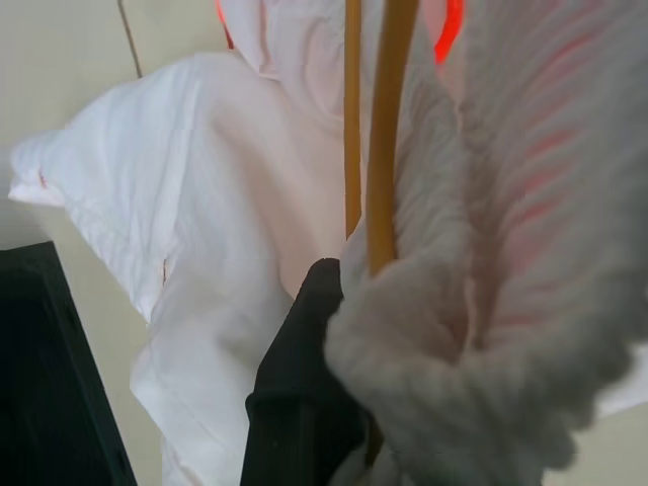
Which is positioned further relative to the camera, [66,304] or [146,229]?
[66,304]

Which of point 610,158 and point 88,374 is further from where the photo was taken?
point 88,374

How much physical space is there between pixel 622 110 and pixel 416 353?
0.212ft

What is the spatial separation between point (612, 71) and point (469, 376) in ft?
0.229

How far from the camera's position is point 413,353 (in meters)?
0.073

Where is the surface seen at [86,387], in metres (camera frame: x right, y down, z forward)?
(-0.174, 0.105, 0.294)

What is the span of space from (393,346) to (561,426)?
0.030 metres

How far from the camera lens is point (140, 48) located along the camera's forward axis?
0.669ft

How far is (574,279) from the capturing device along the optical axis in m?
0.074

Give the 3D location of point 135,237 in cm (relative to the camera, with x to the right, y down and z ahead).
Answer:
(-9.7, -0.4, 20.7)

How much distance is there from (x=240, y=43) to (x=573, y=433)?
0.525 feet

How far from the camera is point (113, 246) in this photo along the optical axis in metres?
0.220

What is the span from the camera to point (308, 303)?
0.243 ft

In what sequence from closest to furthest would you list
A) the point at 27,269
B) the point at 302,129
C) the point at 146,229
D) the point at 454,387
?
the point at 454,387
the point at 302,129
the point at 146,229
the point at 27,269

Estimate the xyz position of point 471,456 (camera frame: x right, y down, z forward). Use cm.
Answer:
(2.4, 3.5, 6.6)

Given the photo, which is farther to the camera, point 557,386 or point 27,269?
point 27,269

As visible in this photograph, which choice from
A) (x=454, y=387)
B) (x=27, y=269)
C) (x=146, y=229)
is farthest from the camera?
(x=27, y=269)

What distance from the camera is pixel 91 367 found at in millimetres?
296

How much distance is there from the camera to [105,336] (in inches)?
11.16

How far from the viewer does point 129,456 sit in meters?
0.309

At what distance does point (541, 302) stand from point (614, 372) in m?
0.016

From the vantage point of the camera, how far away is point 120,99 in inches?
7.91
